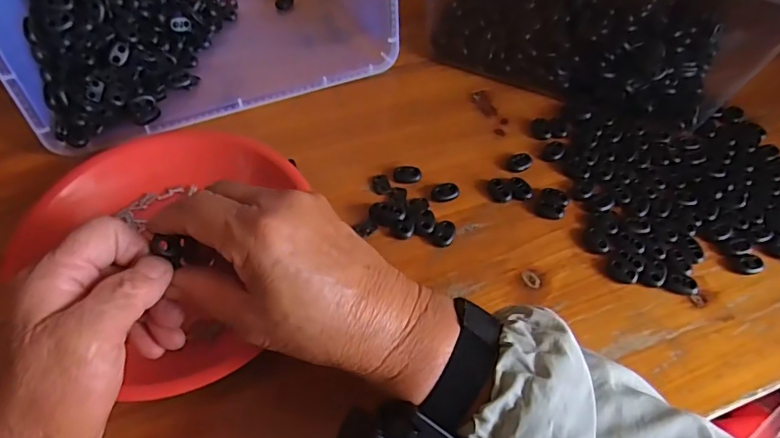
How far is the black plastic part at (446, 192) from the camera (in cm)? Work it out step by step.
Endpoints: (430, 195), (459, 189)
Physical size ≈ 2.3 cm
Apparent size = √((459 − 430)² + (195 − 189)²) = 30 px
Focal length ≈ 510 px
Depth = focal length × physical size ÷ apparent size = 510 × 2.3 ÷ 30 = 39.1 cm
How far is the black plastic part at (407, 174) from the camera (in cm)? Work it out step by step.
Endpoints: (392, 174), (422, 174)
Physical size ≈ 2.3 cm
Apparent size = 422 − 392 = 30 px
Depth = focal length × physical size ÷ apparent size = 510 × 2.3 ÷ 30 = 39.1 cm
